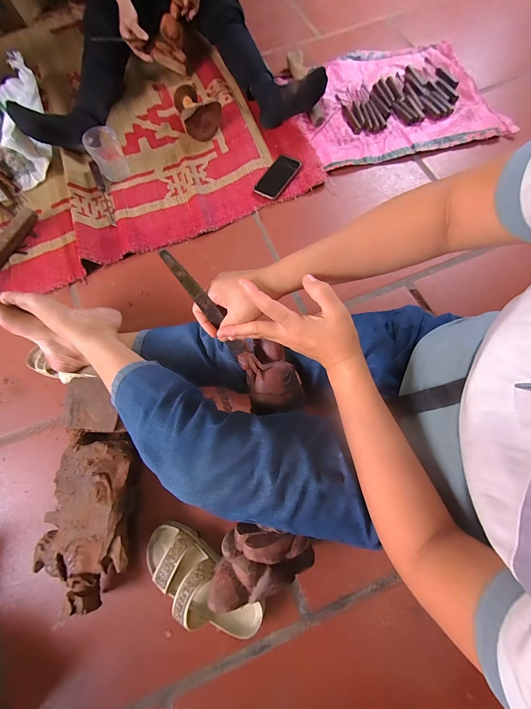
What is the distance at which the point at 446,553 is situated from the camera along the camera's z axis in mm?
233

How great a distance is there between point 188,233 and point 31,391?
530 mm

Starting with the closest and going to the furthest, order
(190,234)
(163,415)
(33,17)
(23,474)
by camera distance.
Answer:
(163,415) < (23,474) < (190,234) < (33,17)

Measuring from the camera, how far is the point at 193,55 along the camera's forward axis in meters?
1.000

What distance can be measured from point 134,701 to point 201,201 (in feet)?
3.389

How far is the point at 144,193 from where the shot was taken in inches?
31.50

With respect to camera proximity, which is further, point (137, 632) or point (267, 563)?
point (137, 632)

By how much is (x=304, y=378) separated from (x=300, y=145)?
75.5 cm

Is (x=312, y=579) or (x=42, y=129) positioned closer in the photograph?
(x=312, y=579)

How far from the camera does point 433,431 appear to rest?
12.31 inches

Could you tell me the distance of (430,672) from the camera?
46.5 cm

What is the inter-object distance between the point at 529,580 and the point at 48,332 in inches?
28.13

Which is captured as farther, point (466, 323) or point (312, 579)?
point (312, 579)

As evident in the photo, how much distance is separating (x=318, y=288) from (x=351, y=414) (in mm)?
143

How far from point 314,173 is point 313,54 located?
68.1 centimetres

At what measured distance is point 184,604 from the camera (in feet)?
1.409

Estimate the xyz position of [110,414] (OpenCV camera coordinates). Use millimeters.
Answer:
(-283, 110, 509)

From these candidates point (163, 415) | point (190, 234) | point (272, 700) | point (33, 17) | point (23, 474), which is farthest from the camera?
point (33, 17)

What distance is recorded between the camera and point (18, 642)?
0.481m

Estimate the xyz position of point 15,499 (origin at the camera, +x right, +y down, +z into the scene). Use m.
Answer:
(-0.496, 0.287, 0.552)

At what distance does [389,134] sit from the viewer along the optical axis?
839mm

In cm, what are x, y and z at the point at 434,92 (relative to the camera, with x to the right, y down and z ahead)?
(53.6, -83.1, 88.5)

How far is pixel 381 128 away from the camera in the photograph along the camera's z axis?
84.5 cm
